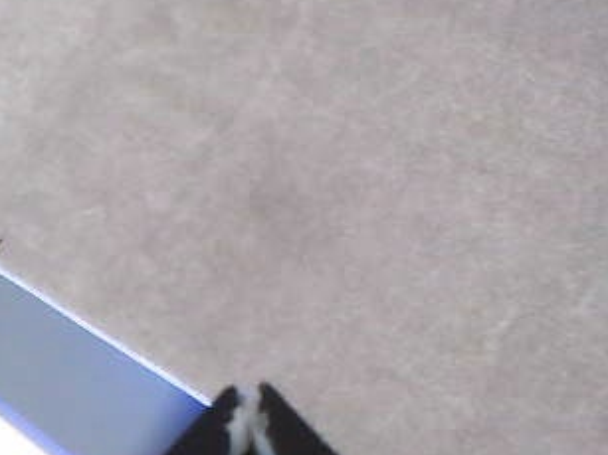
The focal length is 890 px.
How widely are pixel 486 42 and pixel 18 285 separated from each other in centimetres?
23.5

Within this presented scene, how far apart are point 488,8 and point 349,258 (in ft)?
0.370

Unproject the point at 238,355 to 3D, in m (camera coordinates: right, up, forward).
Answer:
(-0.026, -0.050, 0.346)

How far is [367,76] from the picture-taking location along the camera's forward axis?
36.6 centimetres

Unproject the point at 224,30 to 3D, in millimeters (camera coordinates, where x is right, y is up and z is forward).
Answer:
(-35, 88, 395)

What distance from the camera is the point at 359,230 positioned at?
0.347m

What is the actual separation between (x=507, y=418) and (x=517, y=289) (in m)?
0.045

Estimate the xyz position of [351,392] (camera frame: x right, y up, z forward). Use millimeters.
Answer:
(17, -61, 328)

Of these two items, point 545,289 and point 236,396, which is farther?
point 545,289

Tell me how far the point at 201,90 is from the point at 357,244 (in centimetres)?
10.4

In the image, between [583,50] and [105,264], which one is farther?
[105,264]

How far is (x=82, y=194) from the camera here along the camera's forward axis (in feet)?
1.289

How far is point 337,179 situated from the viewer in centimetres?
35.6

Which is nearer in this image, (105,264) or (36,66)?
(105,264)

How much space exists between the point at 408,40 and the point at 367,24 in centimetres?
2.0

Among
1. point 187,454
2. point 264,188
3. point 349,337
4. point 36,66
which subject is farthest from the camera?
point 36,66

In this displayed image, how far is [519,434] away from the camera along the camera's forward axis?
30.6cm

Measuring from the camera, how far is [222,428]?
112 mm

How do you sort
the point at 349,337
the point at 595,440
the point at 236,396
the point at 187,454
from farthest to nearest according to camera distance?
the point at 349,337 → the point at 595,440 → the point at 236,396 → the point at 187,454

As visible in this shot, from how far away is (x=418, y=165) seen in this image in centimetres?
34.7

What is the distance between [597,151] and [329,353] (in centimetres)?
12.1

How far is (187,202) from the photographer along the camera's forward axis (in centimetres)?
37.4

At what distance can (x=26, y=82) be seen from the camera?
423 mm
